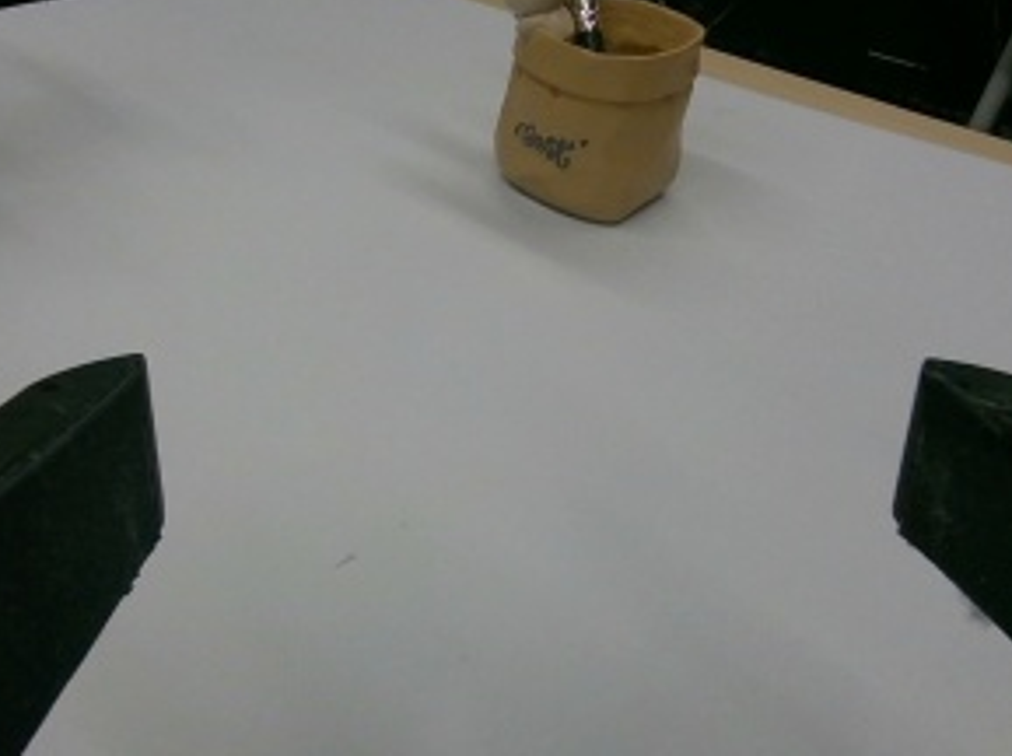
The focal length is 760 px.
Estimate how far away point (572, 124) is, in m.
0.312
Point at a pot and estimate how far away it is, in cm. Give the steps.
Location: (593, 99)
Edges: (509, 87), (680, 124)
Size in pixels = √((680 - 509)² + (124 - 87)²) = 175 px
True size ≈ 7.4 cm
Depth = focal length × true size / size in pixels = 760 × 7.4 / 175 = 32.1 cm
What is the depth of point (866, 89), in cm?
193.1
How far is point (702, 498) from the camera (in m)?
0.222
